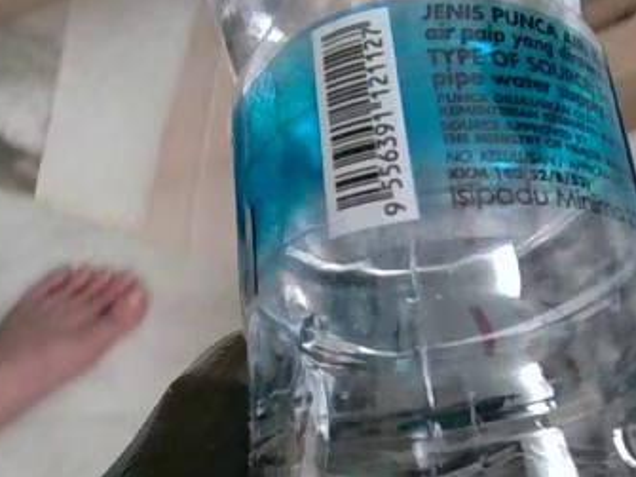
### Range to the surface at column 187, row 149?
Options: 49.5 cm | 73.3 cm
73.3 cm

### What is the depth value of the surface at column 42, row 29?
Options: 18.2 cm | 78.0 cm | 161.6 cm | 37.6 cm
78.0 cm

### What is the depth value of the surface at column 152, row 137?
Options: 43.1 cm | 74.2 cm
74.2 cm

